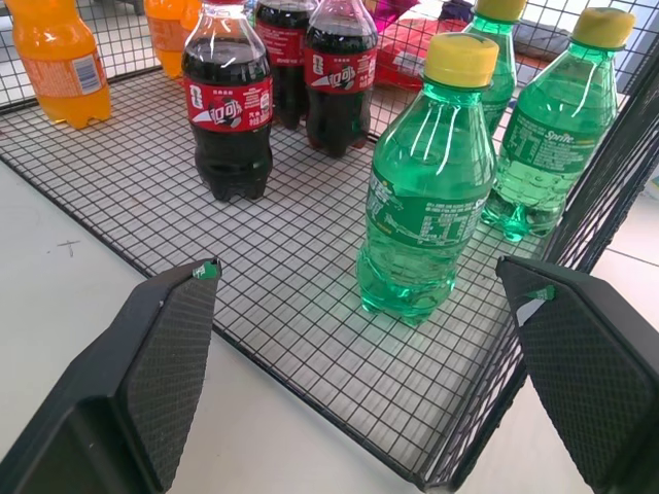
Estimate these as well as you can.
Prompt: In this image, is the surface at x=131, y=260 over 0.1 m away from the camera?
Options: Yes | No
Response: Yes

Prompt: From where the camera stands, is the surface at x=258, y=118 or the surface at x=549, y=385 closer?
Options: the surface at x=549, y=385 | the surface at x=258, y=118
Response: the surface at x=549, y=385

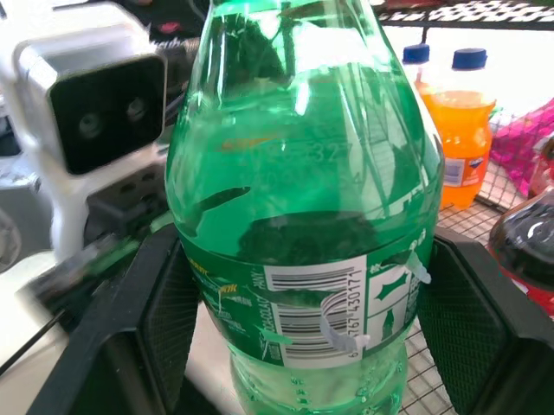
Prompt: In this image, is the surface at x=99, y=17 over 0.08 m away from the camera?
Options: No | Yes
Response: Yes

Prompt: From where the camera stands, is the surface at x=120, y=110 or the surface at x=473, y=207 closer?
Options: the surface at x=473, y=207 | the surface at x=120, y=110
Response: the surface at x=120, y=110

